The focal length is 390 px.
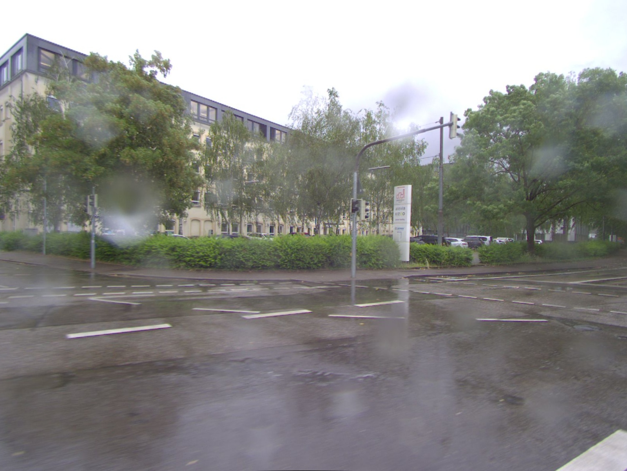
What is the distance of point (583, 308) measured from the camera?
29.1 feet

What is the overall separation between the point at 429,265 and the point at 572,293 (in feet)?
31.8

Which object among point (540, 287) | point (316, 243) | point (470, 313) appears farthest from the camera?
point (316, 243)

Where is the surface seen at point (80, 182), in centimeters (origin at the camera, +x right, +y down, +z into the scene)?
(-1248, -272, 2043)

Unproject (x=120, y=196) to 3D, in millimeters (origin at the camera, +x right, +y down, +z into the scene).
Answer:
(-8722, -1720, 17317)

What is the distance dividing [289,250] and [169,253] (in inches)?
197

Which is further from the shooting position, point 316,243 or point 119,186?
point 119,186

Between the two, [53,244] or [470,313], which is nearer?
[470,313]

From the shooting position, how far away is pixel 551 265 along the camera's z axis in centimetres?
2476

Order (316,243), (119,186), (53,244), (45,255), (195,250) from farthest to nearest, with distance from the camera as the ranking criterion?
1. (53,244)
2. (45,255)
3. (119,186)
4. (316,243)
5. (195,250)

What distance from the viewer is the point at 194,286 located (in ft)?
52.2

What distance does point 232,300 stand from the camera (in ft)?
51.8

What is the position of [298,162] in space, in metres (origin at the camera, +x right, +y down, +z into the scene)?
(-0.96, -4.46, 24.69)

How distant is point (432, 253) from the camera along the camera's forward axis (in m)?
21.4

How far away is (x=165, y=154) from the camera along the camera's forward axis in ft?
59.7

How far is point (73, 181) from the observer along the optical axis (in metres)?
20.4

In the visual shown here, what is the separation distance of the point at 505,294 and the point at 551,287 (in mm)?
2602

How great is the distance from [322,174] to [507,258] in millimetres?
13407

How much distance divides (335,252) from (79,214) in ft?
69.0

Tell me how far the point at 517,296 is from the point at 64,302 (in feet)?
36.9

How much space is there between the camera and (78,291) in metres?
9.92

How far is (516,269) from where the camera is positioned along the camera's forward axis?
22206 mm

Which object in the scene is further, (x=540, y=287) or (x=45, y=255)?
(x=45, y=255)
